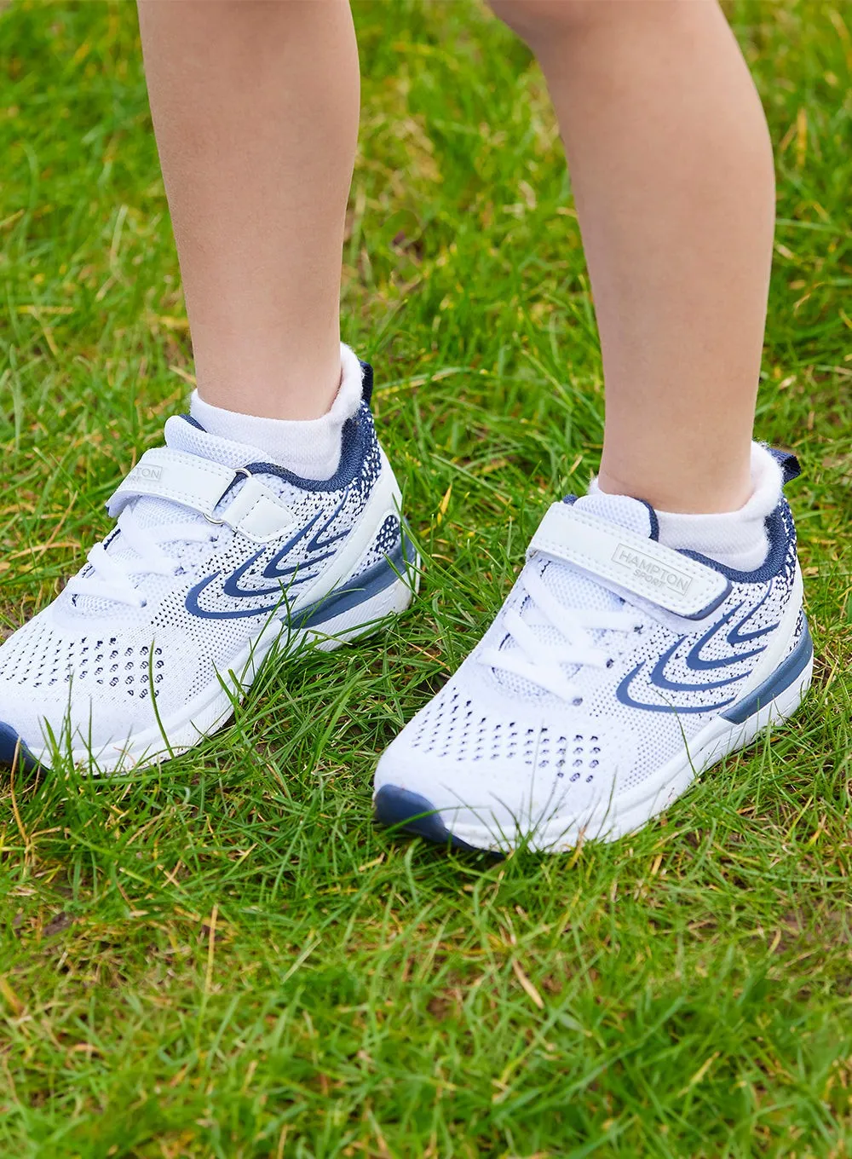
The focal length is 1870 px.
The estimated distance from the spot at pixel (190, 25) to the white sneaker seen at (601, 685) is 27.5 cm.
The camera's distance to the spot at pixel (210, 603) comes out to 71.6 cm.
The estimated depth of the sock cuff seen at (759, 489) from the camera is 68.5 cm.
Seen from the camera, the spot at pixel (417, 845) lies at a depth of 67.0 cm.
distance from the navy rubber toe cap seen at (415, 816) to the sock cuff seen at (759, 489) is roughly 17.4 cm
